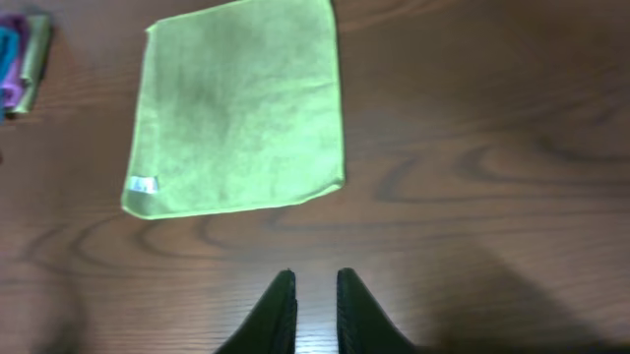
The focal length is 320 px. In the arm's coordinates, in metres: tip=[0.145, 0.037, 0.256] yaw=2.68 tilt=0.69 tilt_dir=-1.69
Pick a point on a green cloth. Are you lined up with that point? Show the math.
Green cloth: pixel (237, 150)
Where the gripper would land if lowered straight down: (378, 258)
Gap right in the picture ≈ -0.175 m
Gap up in the picture ≈ 0.133 m
Picture right, in the arm's axes = (cos(yaw), sin(yaw)) = (cos(2.68), sin(2.68)) = (-0.895, 0.445)
Picture up, in the arm's axes = (-sin(yaw), cos(yaw)) = (-0.445, -0.895)
Move = gap right * picture right + gap up * picture up = -0.175 * (-0.895, 0.445) + 0.133 * (-0.445, -0.895) = (0.097, -0.197) m
Target = tip + move = (0.145, 0.037) + (0.097, -0.197) = (0.242, -0.160) m
Distance to move = sqrt(0.097^2 + (-0.197)^2) = 0.220 m
Lined up (within 0.02 m)? 0.220 >= 0.02, so no
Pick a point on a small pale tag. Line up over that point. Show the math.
Small pale tag: pixel (143, 185)
Where the gripper would land if lowered straight down: (378, 258)
Gap right in the picture ≈ -0.318 m
Gap up in the picture ≈ 0.092 m
Picture right, in the arm's axes = (cos(yaw), sin(yaw)) = (cos(2.68), sin(2.68)) = (-0.895, 0.445)
Picture up, in the arm's axes = (-sin(yaw), cos(yaw)) = (-0.445, -0.895)
Move = gap right * picture right + gap up * picture up = -0.318 * (-0.895, 0.445) + 0.092 * (-0.445, -0.895) = (0.244, -0.224) m
Target = tip + move = (0.145, 0.037) + (0.244, -0.224) = (0.389, -0.187) m
Distance to move = sqrt(0.244^2 + (-0.224)^2) = 0.331 m
Lined up already (within 0.02 m)? 0.331 >= 0.02, so no
